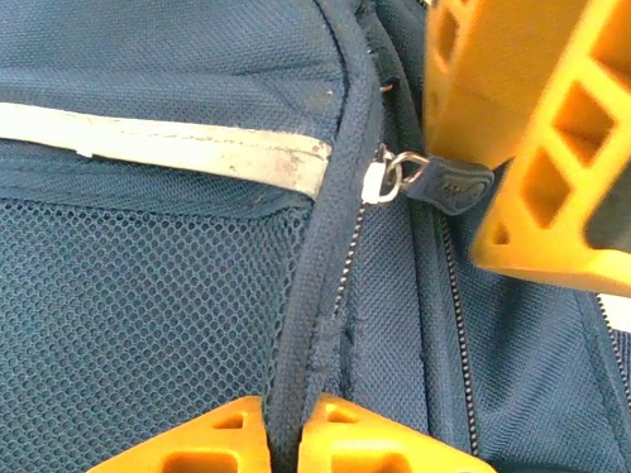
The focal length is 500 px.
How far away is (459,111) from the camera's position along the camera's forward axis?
0.329ft

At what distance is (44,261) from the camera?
0.390ft

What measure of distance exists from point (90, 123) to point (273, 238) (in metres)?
0.056

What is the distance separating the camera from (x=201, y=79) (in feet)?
0.381

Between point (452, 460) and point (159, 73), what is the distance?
105mm

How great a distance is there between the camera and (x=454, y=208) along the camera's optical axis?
11.7 cm

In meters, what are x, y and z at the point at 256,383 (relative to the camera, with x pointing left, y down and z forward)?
(0.013, 0.032, 0.106)

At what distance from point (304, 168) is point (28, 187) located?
74mm

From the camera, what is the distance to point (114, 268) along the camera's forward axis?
11.4 cm

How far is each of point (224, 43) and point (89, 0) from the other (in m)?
0.049

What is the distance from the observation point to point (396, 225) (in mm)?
122

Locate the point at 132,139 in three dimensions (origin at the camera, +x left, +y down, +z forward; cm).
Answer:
(4.4, -2.3, 11.6)

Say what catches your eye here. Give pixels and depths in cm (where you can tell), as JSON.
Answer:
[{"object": "zipper", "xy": [355, 254]}, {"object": "backpack", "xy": [108, 304], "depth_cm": 11.3}]

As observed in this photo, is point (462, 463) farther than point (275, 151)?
No

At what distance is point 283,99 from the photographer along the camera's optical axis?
0.109 metres

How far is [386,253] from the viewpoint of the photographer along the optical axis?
0.120 m

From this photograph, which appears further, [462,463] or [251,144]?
[251,144]
